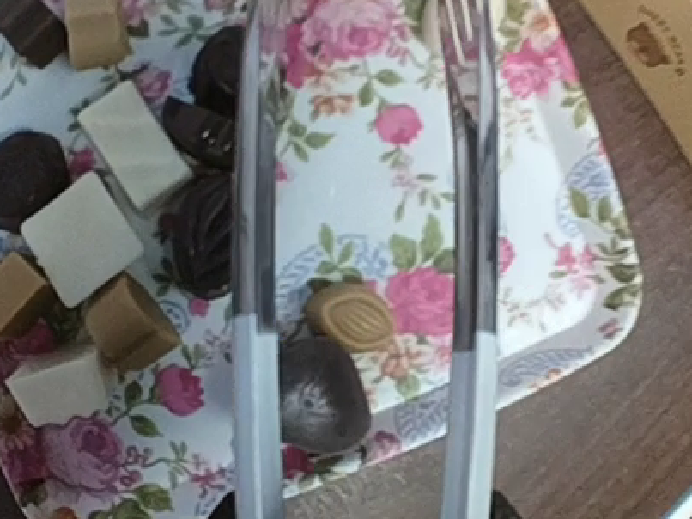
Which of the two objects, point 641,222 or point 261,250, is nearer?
point 261,250

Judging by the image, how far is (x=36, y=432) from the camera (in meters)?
0.154

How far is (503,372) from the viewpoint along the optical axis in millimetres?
181

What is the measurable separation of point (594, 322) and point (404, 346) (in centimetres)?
7.0

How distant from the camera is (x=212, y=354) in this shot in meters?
0.167

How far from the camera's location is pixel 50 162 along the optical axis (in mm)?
149

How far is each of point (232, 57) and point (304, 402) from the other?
9.8 cm

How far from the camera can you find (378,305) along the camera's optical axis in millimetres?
163

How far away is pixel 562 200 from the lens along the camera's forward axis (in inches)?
7.67

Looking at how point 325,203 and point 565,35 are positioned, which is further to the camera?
point 565,35

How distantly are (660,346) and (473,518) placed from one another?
0.570 feet

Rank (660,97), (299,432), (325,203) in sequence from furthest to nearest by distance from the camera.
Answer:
(660,97), (325,203), (299,432)

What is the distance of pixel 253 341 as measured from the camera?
0.239ft

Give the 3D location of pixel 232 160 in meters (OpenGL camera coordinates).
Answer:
(-0.031, 0.027, -0.155)

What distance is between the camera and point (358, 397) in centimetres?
15.5

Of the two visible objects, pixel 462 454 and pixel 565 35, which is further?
pixel 565 35

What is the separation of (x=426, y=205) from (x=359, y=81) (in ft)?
0.148

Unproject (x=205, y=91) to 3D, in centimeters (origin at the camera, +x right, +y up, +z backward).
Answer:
(-4.1, 4.8, -15.9)

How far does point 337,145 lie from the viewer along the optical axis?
177mm

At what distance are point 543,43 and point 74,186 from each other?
0.522 feet

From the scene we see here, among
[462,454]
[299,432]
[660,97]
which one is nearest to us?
[462,454]

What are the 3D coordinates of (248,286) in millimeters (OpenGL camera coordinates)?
(-12, -3, -73)

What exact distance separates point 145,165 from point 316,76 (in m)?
0.062
